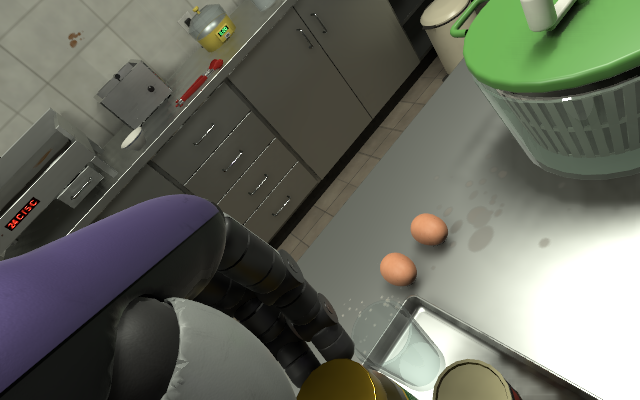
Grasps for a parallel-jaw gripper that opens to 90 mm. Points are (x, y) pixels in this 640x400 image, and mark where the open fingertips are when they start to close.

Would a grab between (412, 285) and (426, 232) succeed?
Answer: No

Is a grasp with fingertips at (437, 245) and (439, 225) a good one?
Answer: No

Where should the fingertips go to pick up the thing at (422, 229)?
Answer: [[427, 262], [440, 210]]

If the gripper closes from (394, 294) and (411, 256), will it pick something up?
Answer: Yes

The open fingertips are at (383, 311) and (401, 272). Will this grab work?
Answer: No

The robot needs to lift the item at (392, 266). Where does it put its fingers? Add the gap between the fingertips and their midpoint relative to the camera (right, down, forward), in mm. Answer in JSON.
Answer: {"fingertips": [[385, 291], [420, 259]], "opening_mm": 64, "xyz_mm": [113, 102, 561]}

